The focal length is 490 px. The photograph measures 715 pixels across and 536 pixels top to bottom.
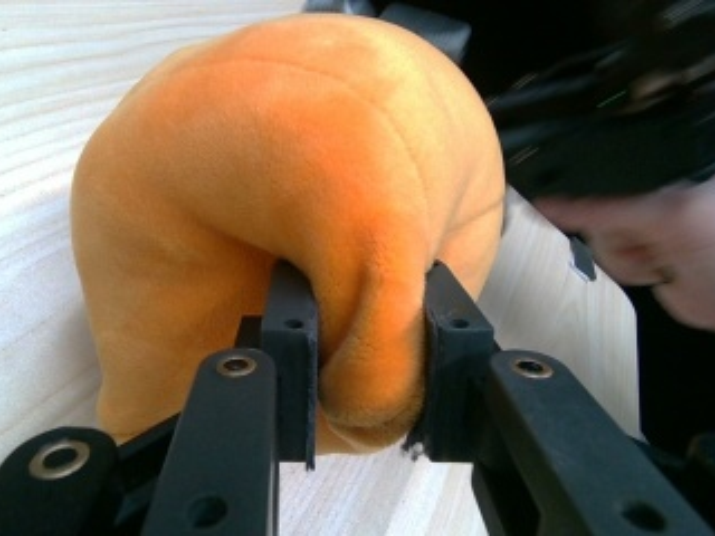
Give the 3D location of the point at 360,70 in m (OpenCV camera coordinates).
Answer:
(0.000, -0.032, 0.080)

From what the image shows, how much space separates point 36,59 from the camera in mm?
206

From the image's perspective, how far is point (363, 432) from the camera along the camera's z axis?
0.086 meters

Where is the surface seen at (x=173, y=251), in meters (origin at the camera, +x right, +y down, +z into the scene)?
(-0.036, -0.003, 0.092)

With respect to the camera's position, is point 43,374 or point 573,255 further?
point 573,255

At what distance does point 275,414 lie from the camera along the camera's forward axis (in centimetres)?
6.1

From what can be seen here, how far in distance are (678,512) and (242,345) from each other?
0.202 feet

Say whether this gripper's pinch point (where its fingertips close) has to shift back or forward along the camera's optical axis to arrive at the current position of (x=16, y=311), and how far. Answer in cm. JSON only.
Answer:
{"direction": "forward", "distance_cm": 2.6}

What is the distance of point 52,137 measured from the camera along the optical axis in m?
0.186

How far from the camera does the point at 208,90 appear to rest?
8.0cm

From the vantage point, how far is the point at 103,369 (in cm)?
11.5

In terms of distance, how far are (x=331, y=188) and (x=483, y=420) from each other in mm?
43

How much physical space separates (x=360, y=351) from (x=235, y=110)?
4.5cm

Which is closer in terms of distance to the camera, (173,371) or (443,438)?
(443,438)

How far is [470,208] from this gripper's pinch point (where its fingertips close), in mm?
34

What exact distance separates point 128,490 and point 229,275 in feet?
0.147

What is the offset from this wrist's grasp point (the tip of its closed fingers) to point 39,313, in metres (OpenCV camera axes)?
(-0.100, 0.007, 0.030)

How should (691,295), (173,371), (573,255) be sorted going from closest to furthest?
(173,371) → (691,295) → (573,255)

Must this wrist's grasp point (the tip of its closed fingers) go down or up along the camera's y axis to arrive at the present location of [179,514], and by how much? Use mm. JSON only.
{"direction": "down", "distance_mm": 17}

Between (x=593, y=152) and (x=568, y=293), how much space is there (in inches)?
8.21

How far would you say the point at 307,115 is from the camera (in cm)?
7.7

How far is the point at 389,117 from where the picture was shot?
0.263 feet

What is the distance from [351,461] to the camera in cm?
17.9

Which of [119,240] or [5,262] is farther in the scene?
[5,262]

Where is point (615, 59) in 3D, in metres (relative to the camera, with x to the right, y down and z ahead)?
(0.096, -0.078, 0.190)

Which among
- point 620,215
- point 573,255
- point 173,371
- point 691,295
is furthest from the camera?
point 573,255

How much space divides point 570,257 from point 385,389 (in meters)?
0.375
